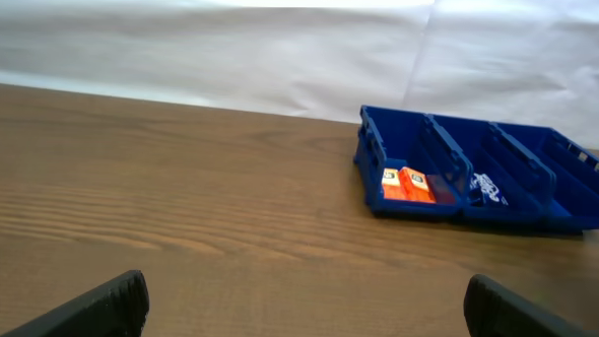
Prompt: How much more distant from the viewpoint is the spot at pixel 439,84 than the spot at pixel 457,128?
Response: ~91 millimetres

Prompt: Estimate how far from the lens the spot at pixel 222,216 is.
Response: ~358 millimetres

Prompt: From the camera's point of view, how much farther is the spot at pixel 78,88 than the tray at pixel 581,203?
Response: ~168 millimetres

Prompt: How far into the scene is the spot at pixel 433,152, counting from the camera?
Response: ~437 millimetres

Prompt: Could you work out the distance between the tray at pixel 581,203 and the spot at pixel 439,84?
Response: ~276 millimetres

